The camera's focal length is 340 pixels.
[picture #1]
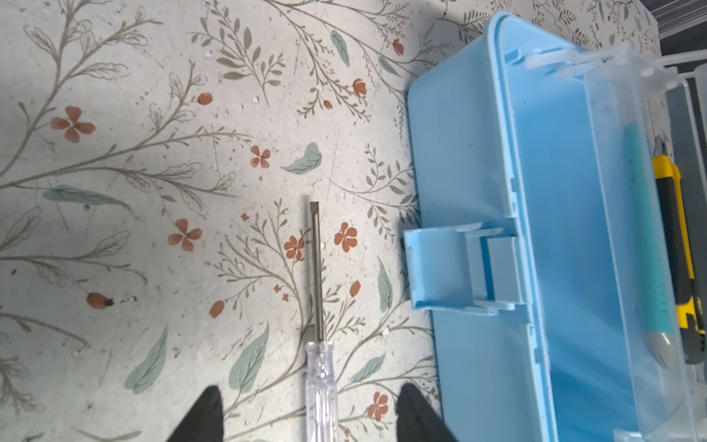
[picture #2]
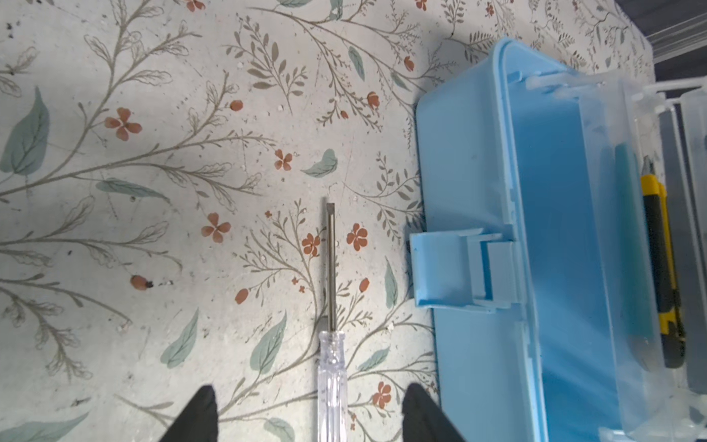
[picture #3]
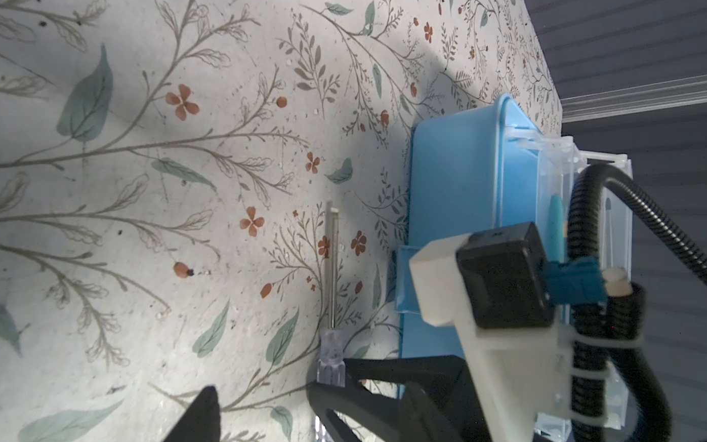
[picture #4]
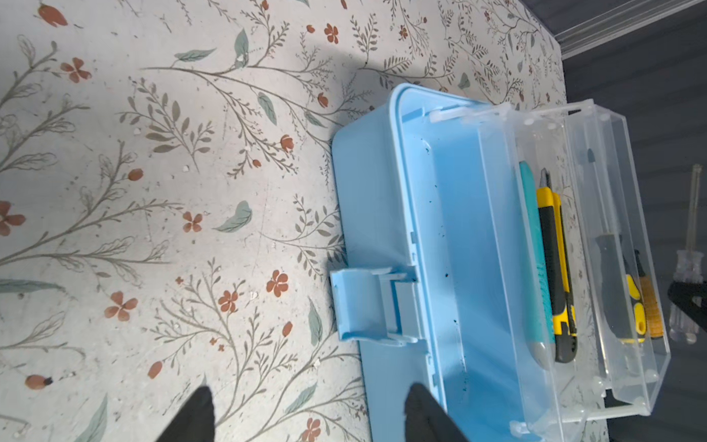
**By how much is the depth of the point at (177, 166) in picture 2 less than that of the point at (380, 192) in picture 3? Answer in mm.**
107 millimeters

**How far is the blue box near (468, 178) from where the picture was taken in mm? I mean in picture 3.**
around 261 millimeters

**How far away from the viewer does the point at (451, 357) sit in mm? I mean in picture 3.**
around 202 millimeters

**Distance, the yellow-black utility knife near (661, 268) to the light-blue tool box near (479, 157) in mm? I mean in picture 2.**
around 184 millimeters

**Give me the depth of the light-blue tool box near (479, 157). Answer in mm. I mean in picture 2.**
around 223 millimeters

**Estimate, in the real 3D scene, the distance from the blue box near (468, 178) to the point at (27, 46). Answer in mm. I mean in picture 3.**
around 252 millimeters

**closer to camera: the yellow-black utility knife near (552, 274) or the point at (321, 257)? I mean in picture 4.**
the point at (321, 257)

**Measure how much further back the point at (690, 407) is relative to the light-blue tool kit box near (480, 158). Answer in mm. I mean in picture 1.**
around 36 millimeters

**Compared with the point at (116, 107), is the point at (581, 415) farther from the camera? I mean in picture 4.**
yep

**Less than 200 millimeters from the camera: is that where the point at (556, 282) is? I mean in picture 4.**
nope

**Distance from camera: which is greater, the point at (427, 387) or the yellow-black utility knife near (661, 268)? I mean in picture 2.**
the yellow-black utility knife near (661, 268)

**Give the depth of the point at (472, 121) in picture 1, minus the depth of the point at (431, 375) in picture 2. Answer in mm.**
-53 millimeters

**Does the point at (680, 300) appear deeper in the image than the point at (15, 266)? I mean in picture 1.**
yep

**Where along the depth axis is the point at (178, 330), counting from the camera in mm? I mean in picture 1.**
around 146 millimeters

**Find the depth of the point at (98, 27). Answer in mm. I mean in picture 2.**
around 141 millimeters

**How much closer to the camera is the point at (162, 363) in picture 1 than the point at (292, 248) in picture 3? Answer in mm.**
54 millimeters

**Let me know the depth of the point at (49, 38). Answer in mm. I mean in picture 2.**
around 129 millimeters

